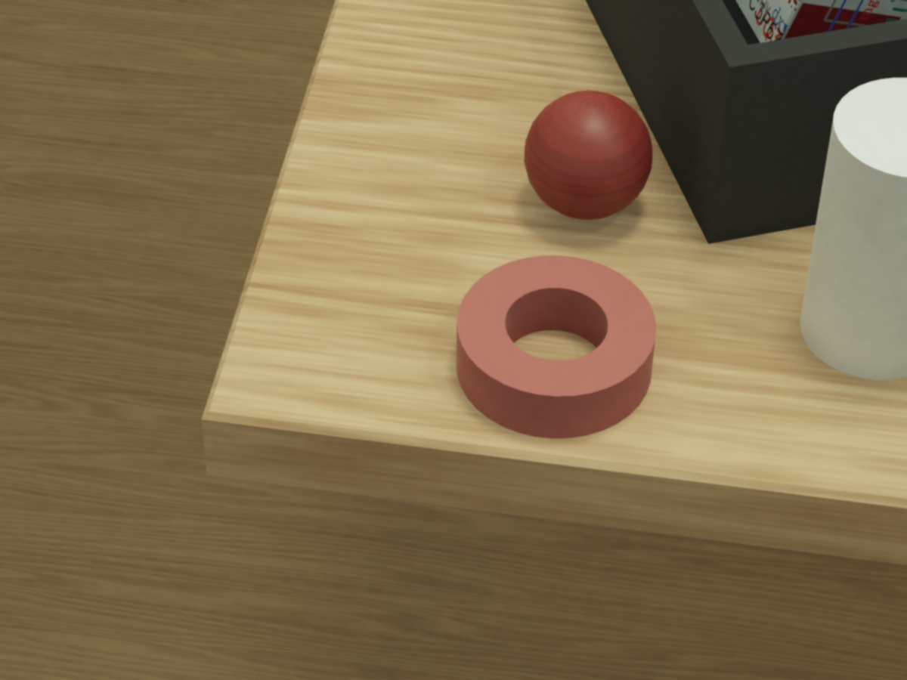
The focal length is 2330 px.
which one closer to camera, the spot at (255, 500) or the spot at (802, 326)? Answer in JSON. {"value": "spot at (802, 326)"}
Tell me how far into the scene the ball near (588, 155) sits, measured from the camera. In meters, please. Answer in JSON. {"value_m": 0.75}
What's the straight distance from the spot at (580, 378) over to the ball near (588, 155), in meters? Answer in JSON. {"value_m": 0.09}
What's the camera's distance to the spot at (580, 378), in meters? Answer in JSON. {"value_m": 0.71}
